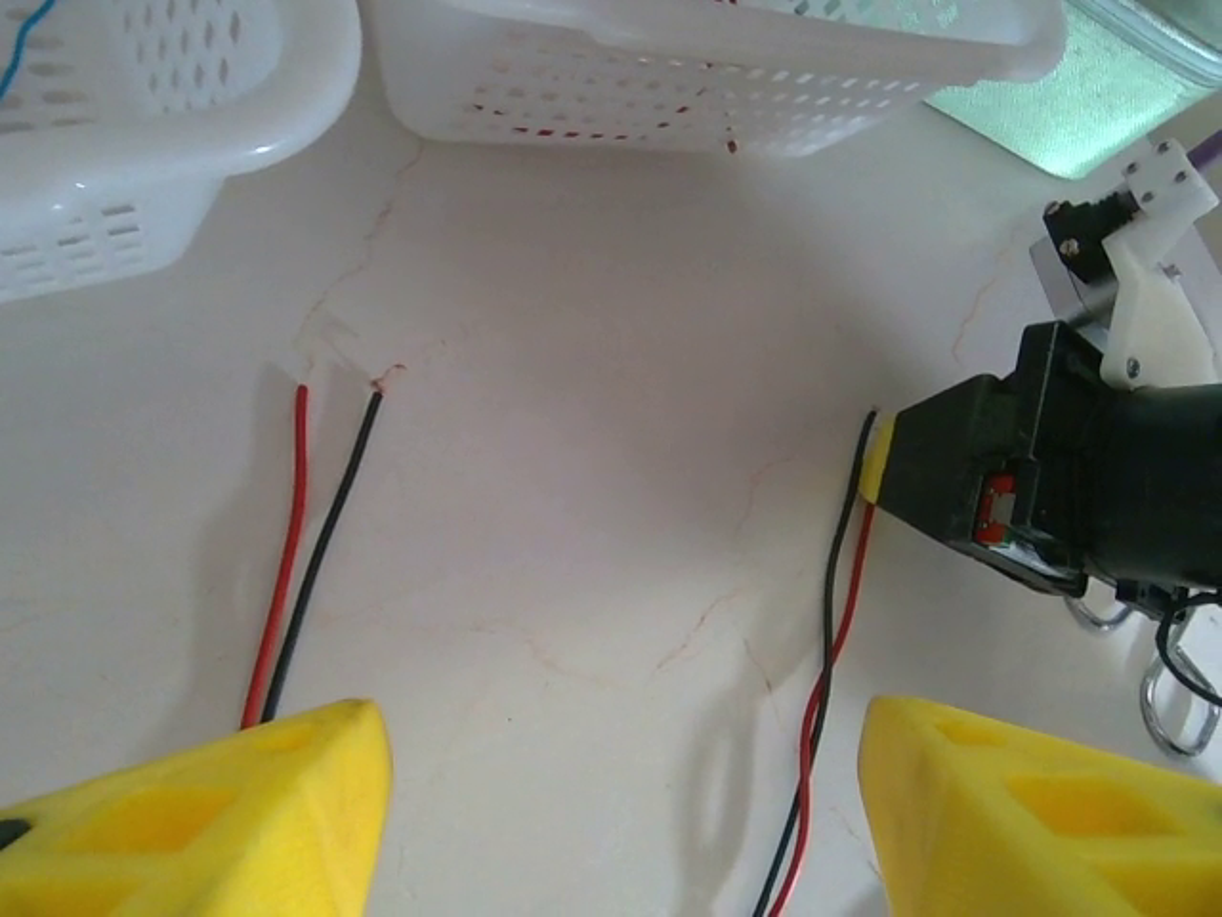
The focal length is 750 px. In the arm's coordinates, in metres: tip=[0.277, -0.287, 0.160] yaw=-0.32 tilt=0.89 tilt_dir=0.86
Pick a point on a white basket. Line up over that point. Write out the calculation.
White basket: at (655, 75)
Where the gripper would land: (416, 735)
Gap right in the image ≈ 0.044 m
Gap up in the image ≈ 0.189 m
Image right, in the arm's axes = (cos(yaw), sin(yaw)) = (cos(-0.32), sin(-0.32)) = (0.949, -0.315)
Image up, in the arm's axes = (-sin(yaw), cos(yaw)) = (0.315, 0.949)
Move = gap right · image right + gap up · image up = 0.044 · (0.949, -0.315) + 0.189 · (0.315, 0.949) = (0.101, 0.166) m
New position = tip + move = (0.277, -0.287) + (0.101, 0.166) = (0.378, -0.121) m
Length of the move = √(0.101² + 0.166²) = 0.194 m
Lined up already (within 0.02 m)? 0.194 ≥ 0.02, so no
